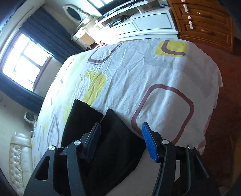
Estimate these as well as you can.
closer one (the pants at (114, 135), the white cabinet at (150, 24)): The pants
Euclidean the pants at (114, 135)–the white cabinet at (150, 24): 1.296 m
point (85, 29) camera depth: 1.417 m
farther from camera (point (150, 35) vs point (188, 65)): Point (150, 35)
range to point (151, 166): 0.120 m
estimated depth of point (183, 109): 0.133 m
